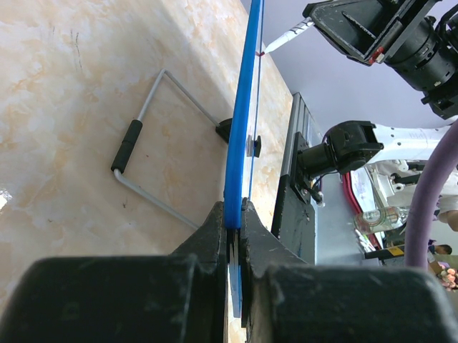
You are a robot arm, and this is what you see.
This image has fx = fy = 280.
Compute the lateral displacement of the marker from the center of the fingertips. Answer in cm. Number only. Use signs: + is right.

6.4

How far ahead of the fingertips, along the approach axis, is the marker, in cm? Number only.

22.8

